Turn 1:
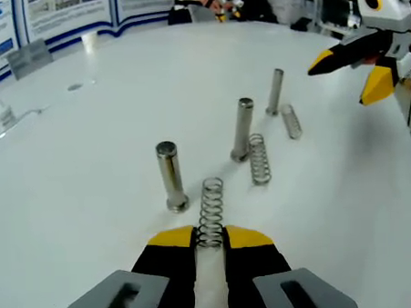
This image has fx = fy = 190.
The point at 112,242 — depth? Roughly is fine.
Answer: Around 0.12 meters.
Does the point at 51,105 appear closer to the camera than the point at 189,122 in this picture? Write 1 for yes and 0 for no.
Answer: 0
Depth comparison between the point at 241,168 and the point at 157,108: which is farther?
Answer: The point at 157,108.
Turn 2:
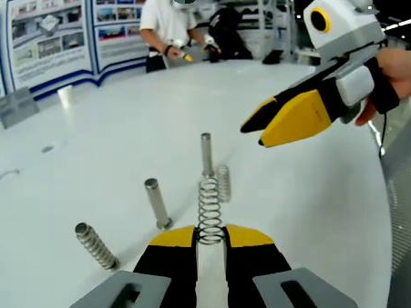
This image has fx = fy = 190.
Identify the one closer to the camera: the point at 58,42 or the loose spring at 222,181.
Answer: The loose spring at 222,181.
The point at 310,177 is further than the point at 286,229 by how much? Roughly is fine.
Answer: Around 0.06 meters.
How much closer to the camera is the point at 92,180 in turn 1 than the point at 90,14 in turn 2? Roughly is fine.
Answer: 1.29 meters.
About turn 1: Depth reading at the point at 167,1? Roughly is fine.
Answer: Around 1.91 meters.
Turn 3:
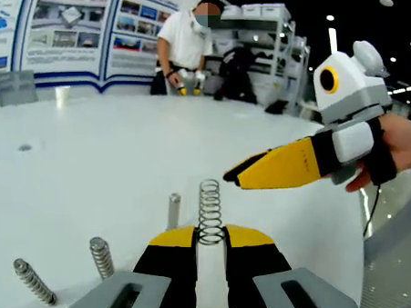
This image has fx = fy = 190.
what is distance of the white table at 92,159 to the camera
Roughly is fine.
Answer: Around 0.33 meters.
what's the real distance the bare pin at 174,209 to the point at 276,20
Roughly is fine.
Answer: Around 2.37 meters.
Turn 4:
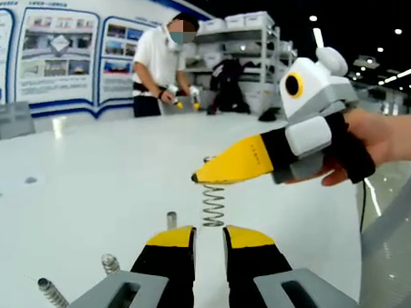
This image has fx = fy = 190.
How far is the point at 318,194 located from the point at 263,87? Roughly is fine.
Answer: Around 1.99 meters.
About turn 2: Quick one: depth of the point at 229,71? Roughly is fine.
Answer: Around 0.99 meters.
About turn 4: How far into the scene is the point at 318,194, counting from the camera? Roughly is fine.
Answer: Around 0.36 meters.
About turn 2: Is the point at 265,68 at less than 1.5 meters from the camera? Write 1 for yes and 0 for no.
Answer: 1
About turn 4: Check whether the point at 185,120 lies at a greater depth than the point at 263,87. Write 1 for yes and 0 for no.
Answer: 0
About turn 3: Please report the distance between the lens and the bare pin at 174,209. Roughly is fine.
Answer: Around 0.19 meters.
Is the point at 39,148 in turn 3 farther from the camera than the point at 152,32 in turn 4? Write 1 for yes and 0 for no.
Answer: 0
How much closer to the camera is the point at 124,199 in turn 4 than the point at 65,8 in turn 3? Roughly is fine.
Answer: 0.79 meters.
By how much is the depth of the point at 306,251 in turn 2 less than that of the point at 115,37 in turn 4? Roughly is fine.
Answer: 1.72 meters.
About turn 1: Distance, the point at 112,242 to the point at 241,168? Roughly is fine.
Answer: Around 0.12 meters.
